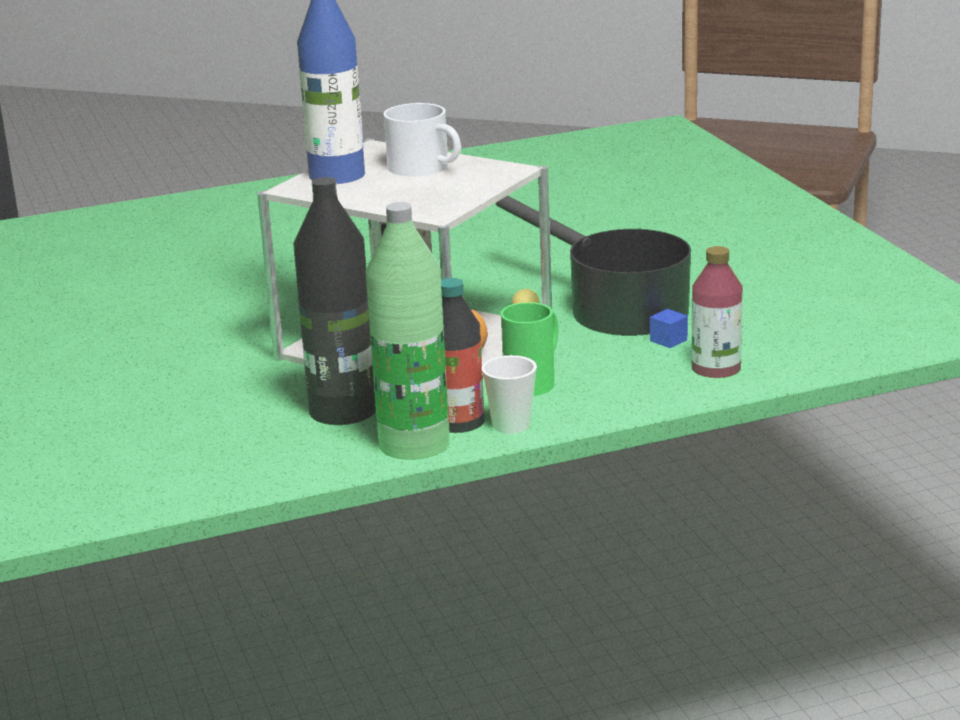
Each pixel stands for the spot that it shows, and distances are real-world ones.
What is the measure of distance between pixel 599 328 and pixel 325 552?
941mm

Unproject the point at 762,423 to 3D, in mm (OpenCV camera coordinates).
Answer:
(570, 128, 3593)

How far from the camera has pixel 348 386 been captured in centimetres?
223.6

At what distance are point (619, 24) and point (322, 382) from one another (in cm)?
322.6

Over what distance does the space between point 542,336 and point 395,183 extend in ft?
0.951

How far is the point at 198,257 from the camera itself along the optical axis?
280.8 cm

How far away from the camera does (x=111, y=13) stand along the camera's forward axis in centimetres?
583.8

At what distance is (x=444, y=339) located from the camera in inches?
85.46

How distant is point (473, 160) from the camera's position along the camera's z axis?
2.429 meters

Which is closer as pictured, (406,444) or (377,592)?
(406,444)

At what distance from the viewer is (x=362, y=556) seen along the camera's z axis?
3.193 metres

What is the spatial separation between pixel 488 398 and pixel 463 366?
5.6 cm

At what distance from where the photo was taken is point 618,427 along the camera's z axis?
2.219m

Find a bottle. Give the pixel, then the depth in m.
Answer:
[407, 341], 2.098 m

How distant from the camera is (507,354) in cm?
229.8

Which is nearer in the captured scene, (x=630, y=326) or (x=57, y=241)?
(x=630, y=326)

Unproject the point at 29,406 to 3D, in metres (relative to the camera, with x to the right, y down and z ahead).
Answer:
(-0.593, 0.061, 2.346)

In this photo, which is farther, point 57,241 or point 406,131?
point 57,241
